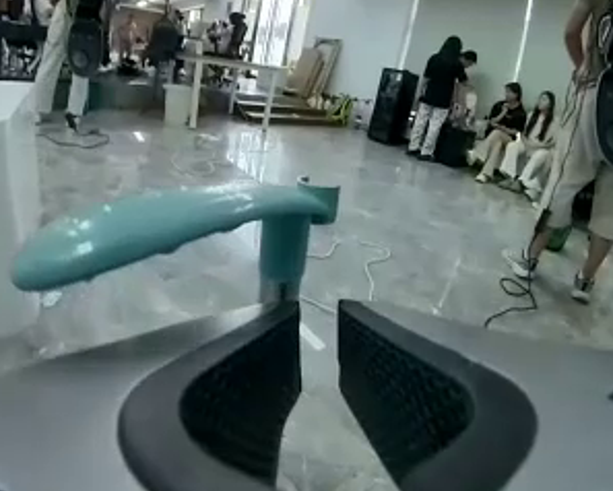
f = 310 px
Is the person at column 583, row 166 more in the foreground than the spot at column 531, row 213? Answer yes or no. Yes
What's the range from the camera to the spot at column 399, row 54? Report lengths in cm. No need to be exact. 396 cm
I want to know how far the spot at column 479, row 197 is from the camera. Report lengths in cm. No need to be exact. 269 cm
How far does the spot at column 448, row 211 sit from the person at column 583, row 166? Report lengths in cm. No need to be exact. 115 cm
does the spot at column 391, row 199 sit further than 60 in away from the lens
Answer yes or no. Yes
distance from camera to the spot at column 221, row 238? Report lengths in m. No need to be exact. 1.43 m
